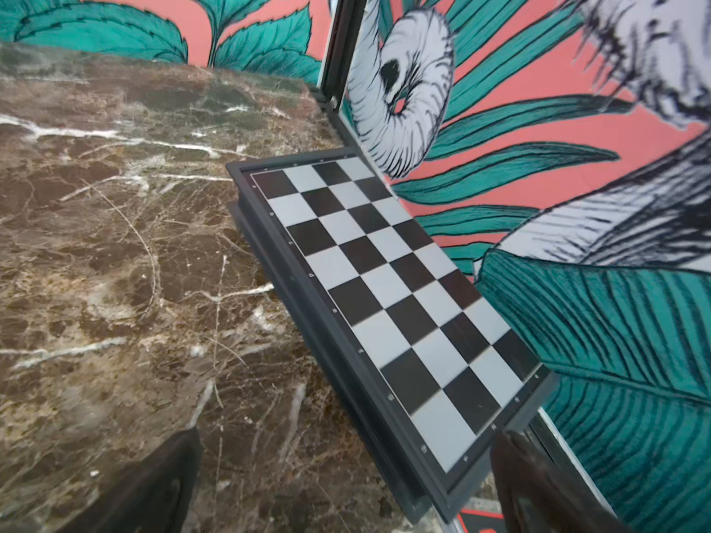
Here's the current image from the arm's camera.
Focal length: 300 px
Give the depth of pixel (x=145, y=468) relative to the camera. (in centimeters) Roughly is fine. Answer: 7 centimeters.
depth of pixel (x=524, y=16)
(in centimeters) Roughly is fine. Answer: 26 centimeters.
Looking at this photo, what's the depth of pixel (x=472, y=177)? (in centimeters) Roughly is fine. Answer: 32 centimeters.
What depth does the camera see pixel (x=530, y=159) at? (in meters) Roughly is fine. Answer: 0.27 meters.
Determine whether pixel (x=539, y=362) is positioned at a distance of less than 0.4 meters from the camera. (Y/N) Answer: Y.
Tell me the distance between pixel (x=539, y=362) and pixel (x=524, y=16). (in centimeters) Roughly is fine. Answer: 26 centimeters.
